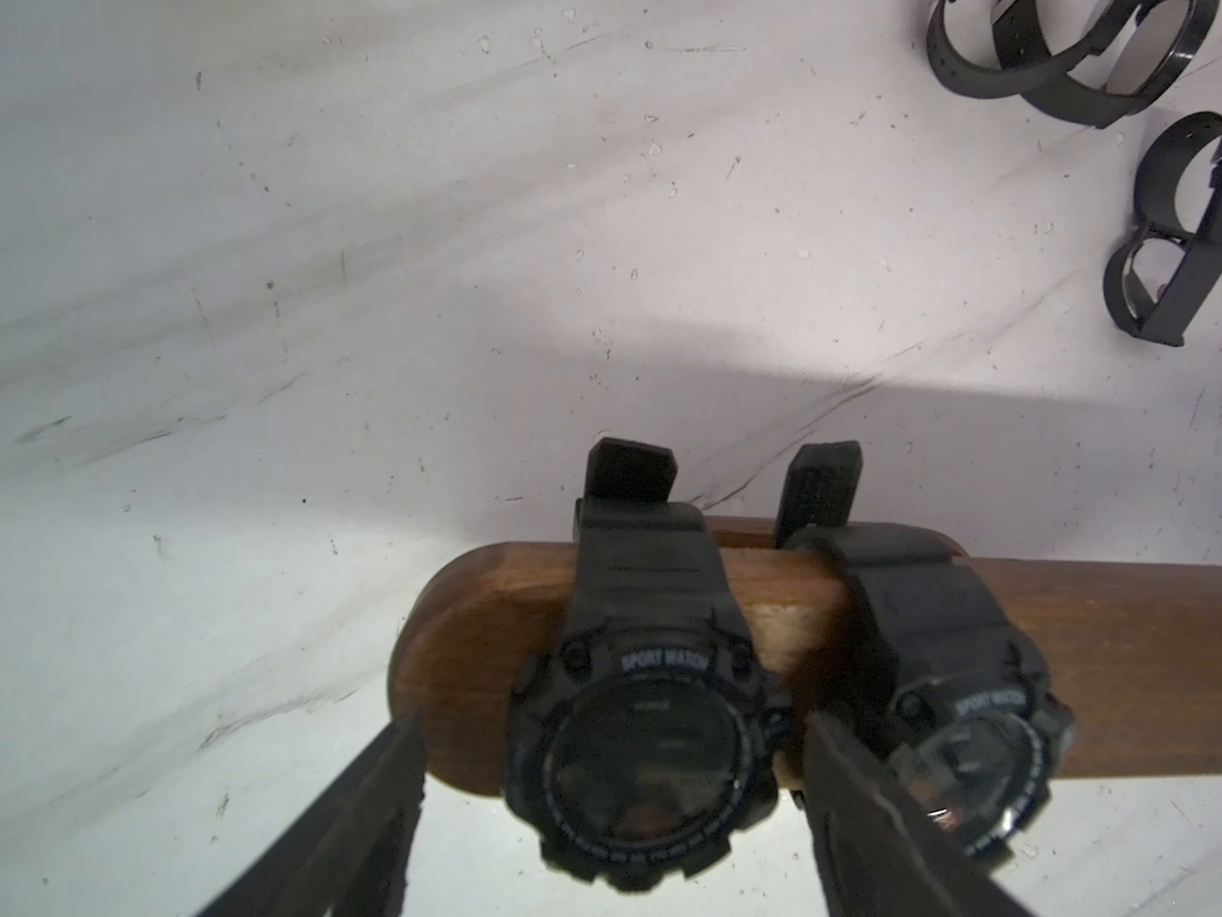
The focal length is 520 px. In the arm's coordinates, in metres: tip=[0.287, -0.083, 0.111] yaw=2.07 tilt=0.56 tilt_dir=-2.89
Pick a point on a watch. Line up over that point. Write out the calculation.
Watch: at (645, 754)
Spot straight below the gripper: (621, 743)
Offset right in the picture ≈ 0.003 m
Offset up in the picture ≈ 0.002 m
Picture right, in the arm's axes = (cos(yaw), sin(yaw)) = (cos(2.07), sin(2.07)) = (-0.479, 0.878)
Picture up, in the arm's axes = (-sin(yaw), cos(yaw)) = (-0.878, -0.479)
Move = offset right * picture right + offset up * picture up = 0.003 * (-0.479, 0.878) + 0.002 * (-0.878, -0.479) = (-0.003, 0.002) m
New position = tip + move = (0.287, -0.083) + (-0.003, 0.002) = (0.284, -0.081) m
Length of the move = sqrt((-0.003)^2 + 0.002^2) = 0.004 m
Already lined up (within 0.02 m)? 0.004 < 0.02, so yes
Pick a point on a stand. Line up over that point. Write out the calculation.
Stand: at (1168, 675)
Spot straight below the gripper: (621, 743)
Offset right in the picture ≈ 0.133 m
Offset up in the picture ≈ 0.002 m
Picture right, in the arm's axes = (cos(yaw), sin(yaw)) = (cos(2.07), sin(2.07)) = (-0.479, 0.878)
Picture up, in the arm's axes = (-sin(yaw), cos(yaw)) = (-0.878, -0.479)
Move = offset right * picture right + offset up * picture up = 0.133 * (-0.479, 0.878) + 0.002 * (-0.878, -0.479) = (-0.065, 0.116) m
New position = tip + move = (0.287, -0.083) + (-0.065, 0.116) = (0.222, 0.033) m
Length of the move = sqrt((-0.065)^2 + 0.116^2) = 0.133 m
Already lined up (within 0.02 m)? 0.133 >= 0.02, so no
